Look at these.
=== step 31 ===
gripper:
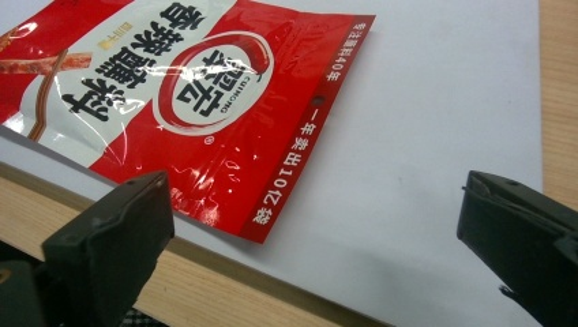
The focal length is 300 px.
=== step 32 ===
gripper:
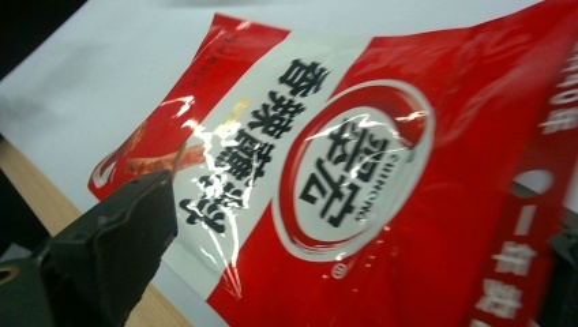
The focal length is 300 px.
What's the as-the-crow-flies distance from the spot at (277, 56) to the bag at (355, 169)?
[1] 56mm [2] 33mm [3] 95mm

3

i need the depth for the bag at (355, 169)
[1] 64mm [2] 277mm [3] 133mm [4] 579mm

3

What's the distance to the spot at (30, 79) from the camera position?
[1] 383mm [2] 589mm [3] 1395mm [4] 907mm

1

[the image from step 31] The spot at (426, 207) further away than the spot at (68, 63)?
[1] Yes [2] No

2

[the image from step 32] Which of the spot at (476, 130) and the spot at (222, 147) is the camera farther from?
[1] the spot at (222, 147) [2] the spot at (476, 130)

1

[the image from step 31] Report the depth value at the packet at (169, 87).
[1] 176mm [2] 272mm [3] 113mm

1

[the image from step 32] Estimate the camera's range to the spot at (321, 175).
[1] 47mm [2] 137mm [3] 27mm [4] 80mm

2

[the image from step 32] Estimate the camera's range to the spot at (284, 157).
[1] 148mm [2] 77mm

1

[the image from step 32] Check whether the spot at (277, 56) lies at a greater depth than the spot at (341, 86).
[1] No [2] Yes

2

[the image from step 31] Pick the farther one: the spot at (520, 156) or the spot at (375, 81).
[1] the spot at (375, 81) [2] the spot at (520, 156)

1

